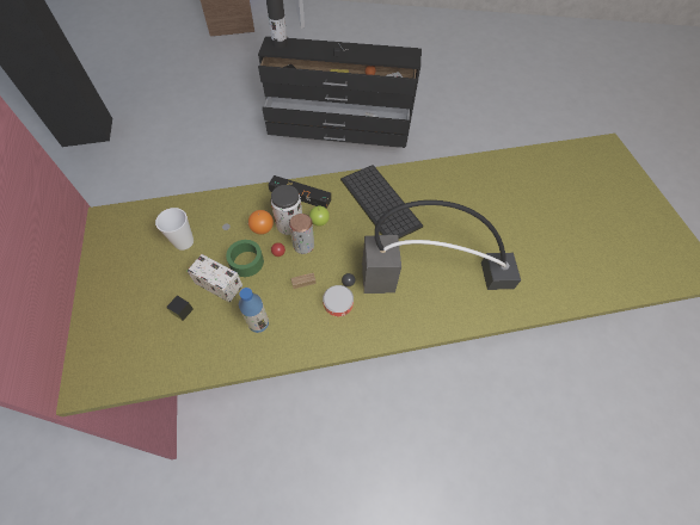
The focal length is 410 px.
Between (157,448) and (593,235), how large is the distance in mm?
1712

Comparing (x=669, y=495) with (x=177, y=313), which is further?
(x=669, y=495)

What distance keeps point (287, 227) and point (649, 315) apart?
6.467 feet

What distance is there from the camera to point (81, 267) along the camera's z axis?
121.1 centimetres

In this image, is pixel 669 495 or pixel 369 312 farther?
pixel 669 495

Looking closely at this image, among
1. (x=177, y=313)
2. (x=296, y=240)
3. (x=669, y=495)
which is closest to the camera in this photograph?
(x=177, y=313)

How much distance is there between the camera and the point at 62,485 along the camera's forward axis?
168.1 centimetres

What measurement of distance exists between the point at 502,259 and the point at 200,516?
4.999ft

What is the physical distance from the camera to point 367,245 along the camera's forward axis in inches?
43.05

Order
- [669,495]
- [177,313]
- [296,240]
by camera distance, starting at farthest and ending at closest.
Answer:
[669,495]
[296,240]
[177,313]

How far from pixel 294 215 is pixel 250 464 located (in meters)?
1.168

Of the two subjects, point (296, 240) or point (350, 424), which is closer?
point (296, 240)

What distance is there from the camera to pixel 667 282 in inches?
48.46

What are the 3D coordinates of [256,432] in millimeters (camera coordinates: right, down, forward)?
(-414, 745, 1806)

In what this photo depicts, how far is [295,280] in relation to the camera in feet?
3.858

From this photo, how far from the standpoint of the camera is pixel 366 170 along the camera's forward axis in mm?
1414

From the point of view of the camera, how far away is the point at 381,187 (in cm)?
137.4

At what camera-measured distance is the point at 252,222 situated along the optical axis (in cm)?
123.6

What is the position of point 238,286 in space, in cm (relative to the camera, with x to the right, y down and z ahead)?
(-31.9, 6.8, 116.9)

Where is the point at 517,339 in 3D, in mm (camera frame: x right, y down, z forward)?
(825, 377, 2061)

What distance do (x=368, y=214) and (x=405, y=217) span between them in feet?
0.386

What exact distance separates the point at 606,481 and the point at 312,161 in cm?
223.1

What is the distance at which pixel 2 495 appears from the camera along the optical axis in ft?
5.429
